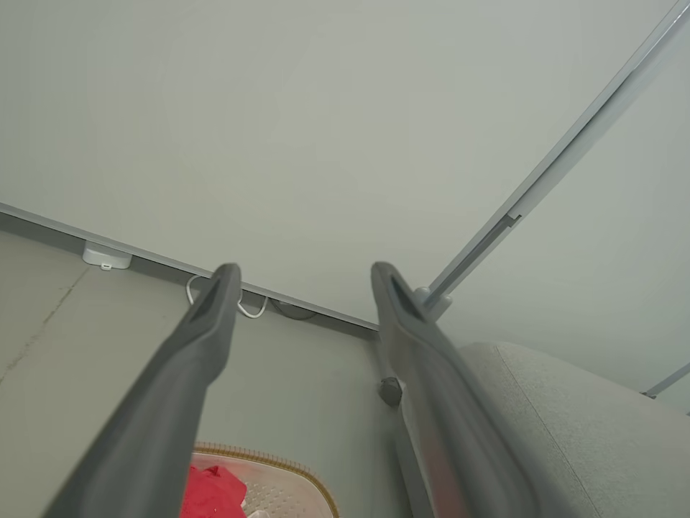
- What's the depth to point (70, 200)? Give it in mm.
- 610 millimetres
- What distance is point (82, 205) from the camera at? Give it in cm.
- 62.0 centimetres
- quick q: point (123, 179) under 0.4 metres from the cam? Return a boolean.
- False
